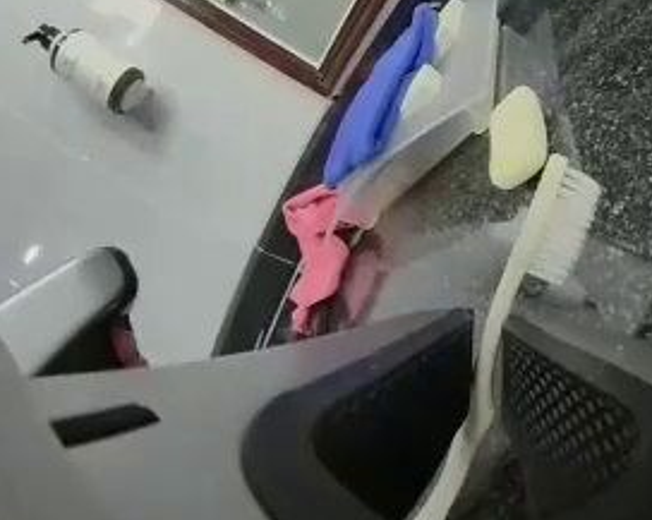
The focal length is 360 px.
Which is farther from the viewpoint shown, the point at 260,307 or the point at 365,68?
the point at 260,307

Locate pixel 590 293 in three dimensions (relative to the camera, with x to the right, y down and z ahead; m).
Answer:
(0.083, 0.017, 0.101)

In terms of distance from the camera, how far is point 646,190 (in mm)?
84

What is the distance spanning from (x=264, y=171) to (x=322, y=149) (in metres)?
0.084

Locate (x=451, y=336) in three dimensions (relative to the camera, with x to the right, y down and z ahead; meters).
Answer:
(0.034, 0.023, 0.103)

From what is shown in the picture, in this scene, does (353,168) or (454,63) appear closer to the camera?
(454,63)

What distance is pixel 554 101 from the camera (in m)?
0.145

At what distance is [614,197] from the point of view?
0.320ft

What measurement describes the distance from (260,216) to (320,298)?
174mm

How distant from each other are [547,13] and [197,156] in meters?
0.459

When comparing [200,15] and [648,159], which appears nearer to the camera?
[648,159]

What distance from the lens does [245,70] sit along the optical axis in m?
0.464

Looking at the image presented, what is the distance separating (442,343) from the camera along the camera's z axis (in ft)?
0.328

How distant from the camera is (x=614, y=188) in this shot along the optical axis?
0.098 metres

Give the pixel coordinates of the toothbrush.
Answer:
[523, 267]

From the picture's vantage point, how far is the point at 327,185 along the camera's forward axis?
1.227ft

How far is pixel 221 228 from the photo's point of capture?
0.541 meters

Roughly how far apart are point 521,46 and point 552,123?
10.6 centimetres
